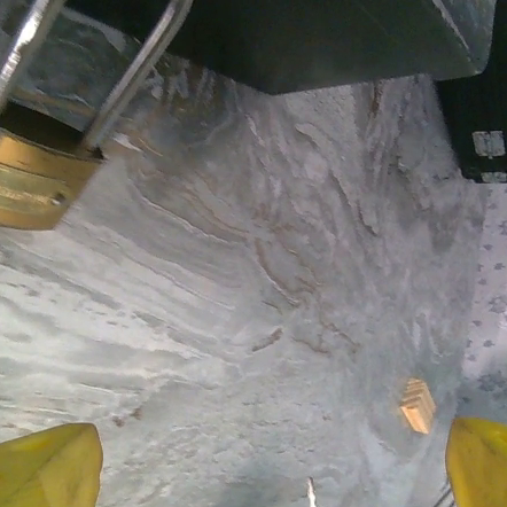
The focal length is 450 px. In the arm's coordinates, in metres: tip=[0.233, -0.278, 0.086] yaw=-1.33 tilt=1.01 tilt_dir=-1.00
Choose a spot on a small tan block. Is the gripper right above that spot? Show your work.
Small tan block: pixel (419, 405)
Spot straight below the gripper: (69, 371)
Error right in the picture ~ 0.325 m
Error up in the picture ~ -0.137 m
Picture right, in the arm's axes = (cos(yaw), sin(yaw)) = (cos(-1.33), sin(-1.33)) = (0.238, -0.971)
Picture up, in the arm's axes = (-sin(yaw), cos(yaw)) = (0.971, 0.238)
Move = error right * picture right + error up * picture up = 0.325 * (0.238, -0.971) + (-0.137) * (0.971, 0.238) = (-0.056, -0.348) m
Goal = tip + move = (0.233, -0.278) + (-0.056, -0.348) = (0.177, -0.626) m
Length of the move = sqrt((-0.056)**2 + (-0.348)**2) = 0.352 m
Lined up (within 0.02 m)? 0.352 >= 0.02, so no
